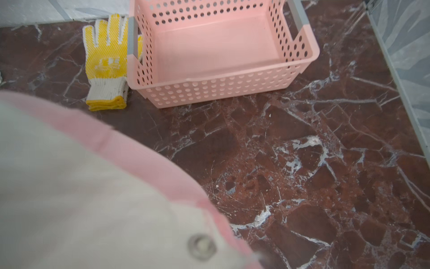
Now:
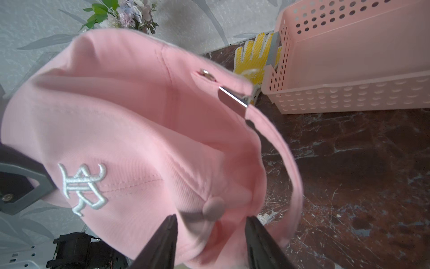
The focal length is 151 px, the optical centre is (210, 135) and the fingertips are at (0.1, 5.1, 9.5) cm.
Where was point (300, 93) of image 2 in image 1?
[169, 87]
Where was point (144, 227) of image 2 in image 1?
out of view
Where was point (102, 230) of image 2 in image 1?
out of view
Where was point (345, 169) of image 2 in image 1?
[214, 148]
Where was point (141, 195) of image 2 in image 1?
out of view
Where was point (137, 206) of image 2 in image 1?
out of view
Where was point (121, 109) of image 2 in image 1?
out of view
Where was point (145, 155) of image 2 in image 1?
out of view
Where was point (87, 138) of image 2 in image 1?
out of view
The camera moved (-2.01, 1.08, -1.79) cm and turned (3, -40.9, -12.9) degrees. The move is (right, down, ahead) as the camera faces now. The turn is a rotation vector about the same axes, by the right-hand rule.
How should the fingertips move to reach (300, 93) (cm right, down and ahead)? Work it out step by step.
Match in image 1: (169, 87)
Lens distortion: small
Corrected for the turn = (169, 87) rotated by (-3, 40.9, 12.9) degrees = (294, 96)
Disparity in x = 294 - 300 = -6 px, too small to triangulate
Depth by eye ≈ 24.4 cm
Right of the camera ≈ 14.6 cm
Down from the camera ≈ -6.3 cm
From the fingertips = (right, down, depth) - fingertips = (14.6, -6.3, 24.4) - (0.1, 5.1, 9.5) = (14.5, -11.4, 14.9) cm
Between the fingers? no
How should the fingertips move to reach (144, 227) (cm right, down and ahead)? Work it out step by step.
Match in image 1: out of view, so can't triangulate
Depth by eye ≈ 13.7 cm
Right of the camera ≈ -5.9 cm
Down from the camera ≈ 7.8 cm
From the fingertips = (right, down, depth) - fingertips = (-5.9, 7.8, 13.7) - (0.1, 5.1, 9.5) = (-6.0, 2.7, 4.2) cm
Between the fingers? no
